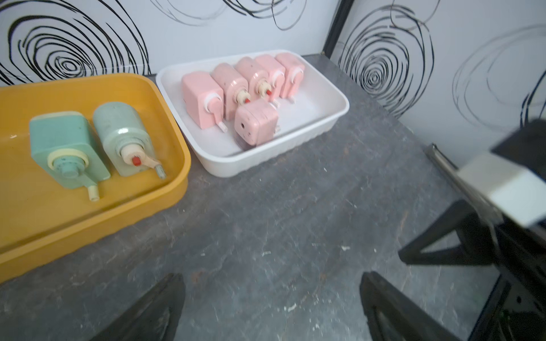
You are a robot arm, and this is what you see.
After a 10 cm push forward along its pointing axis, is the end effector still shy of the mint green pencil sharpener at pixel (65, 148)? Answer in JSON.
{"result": true}
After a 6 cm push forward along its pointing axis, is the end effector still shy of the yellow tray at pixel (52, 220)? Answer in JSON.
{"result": true}
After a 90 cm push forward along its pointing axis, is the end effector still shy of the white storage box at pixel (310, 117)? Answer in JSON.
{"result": false}
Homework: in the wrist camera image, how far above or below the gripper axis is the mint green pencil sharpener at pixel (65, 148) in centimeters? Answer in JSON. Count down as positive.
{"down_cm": -0.9}
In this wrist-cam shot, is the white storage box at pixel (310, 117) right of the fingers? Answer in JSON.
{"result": true}
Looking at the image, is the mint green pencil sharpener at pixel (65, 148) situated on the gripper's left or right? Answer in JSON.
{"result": "left"}
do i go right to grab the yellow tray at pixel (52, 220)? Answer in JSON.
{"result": false}
